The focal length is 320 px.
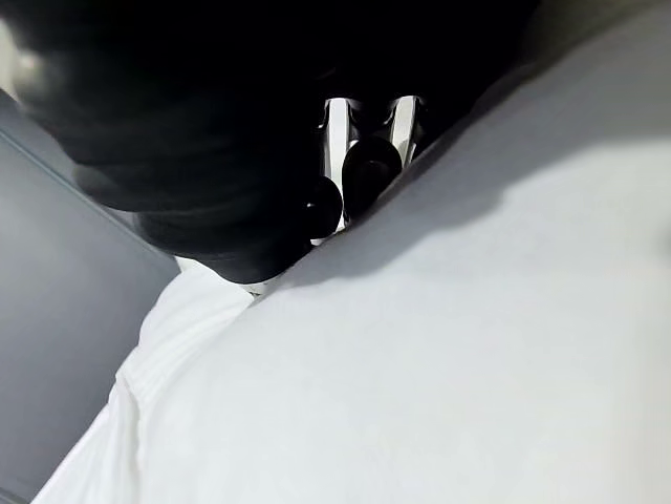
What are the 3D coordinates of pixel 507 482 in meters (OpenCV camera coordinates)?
(0.019, 0.023, 0.033)

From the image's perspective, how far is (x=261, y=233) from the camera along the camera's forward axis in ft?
0.197

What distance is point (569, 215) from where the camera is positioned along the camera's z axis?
1.64 inches

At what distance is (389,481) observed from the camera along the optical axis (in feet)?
0.141

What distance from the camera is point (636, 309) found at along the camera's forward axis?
34 mm

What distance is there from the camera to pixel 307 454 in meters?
0.045

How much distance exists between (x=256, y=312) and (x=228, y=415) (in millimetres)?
22

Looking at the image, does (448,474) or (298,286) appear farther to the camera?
(298,286)

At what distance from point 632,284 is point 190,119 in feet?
0.183

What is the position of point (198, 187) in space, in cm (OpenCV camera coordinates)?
(-2.0, -1.2, 4.8)

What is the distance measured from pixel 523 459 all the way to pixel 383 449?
0.016 metres

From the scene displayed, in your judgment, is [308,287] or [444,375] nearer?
[444,375]

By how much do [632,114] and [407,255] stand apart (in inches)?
1.36

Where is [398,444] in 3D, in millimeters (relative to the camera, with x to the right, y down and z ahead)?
(9, 23, 40)

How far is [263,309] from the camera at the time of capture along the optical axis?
71 mm

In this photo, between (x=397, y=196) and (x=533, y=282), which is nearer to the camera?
(x=533, y=282)

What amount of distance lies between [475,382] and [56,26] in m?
0.059

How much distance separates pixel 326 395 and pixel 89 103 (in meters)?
0.049

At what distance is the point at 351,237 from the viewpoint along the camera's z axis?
62mm

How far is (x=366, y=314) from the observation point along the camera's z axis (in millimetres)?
53

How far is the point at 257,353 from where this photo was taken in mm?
64
